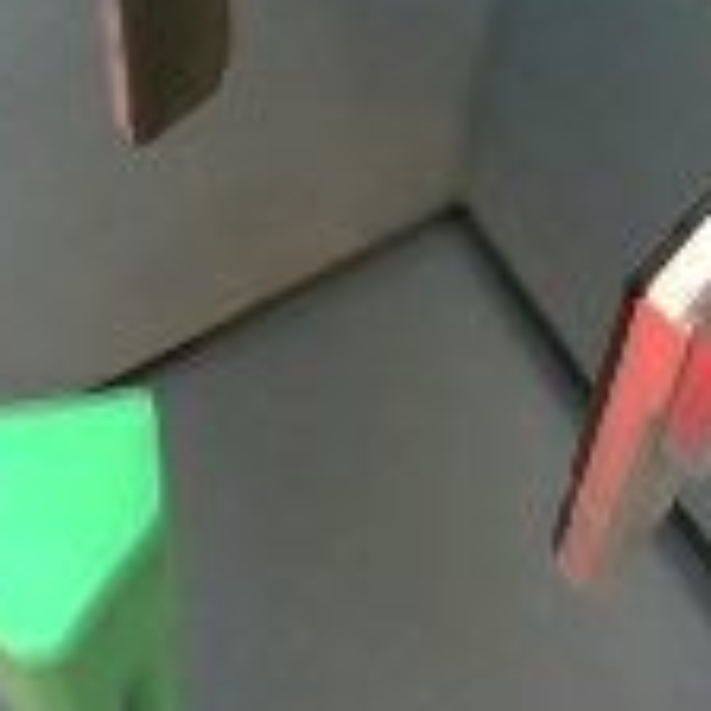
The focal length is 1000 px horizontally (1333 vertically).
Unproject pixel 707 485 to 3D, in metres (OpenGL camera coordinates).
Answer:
(0.117, -0.033, -0.337)

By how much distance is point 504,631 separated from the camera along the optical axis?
1.062 ft

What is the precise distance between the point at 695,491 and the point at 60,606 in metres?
0.248

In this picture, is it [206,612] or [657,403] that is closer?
[657,403]

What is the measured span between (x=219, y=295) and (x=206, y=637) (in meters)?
0.105

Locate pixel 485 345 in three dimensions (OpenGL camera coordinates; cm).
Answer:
(5.0, 0.2, -38.8)

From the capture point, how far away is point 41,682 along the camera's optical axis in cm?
14.8

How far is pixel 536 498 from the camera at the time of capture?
0.352 metres

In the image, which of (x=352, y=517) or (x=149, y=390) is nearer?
(x=352, y=517)

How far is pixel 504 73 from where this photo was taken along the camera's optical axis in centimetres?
41.2

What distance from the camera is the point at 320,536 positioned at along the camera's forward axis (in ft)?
1.112

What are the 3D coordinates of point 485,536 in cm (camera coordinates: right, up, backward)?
(4.4, -4.7, -34.3)

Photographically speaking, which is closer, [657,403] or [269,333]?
[657,403]

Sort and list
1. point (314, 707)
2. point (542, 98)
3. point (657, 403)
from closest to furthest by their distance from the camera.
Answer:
1. point (657, 403)
2. point (314, 707)
3. point (542, 98)

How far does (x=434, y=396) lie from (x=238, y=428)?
0.074 m

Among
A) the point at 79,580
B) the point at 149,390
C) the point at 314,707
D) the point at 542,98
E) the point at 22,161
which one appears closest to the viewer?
the point at 79,580

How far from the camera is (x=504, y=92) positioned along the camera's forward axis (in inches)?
16.19

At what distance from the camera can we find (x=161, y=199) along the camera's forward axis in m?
0.365

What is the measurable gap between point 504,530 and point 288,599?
7.7 cm

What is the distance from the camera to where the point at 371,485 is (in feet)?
1.153

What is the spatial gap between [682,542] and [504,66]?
0.524 feet

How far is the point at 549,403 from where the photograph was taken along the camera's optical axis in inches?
14.76

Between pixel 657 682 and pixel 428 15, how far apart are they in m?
0.210
